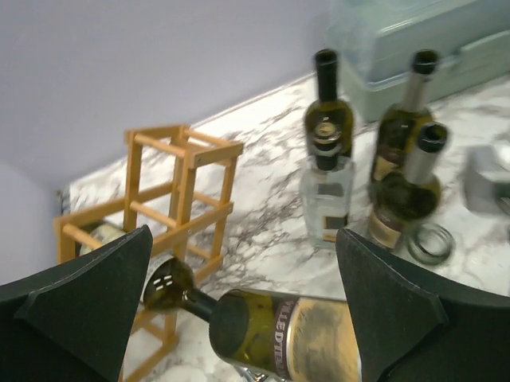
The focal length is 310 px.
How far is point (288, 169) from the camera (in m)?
0.646
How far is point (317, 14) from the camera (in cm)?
66.6
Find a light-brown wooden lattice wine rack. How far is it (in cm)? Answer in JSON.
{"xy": [192, 155], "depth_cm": 39.4}
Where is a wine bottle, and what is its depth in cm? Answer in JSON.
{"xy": [288, 336], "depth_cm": 24.2}
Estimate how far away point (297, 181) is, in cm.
62.6
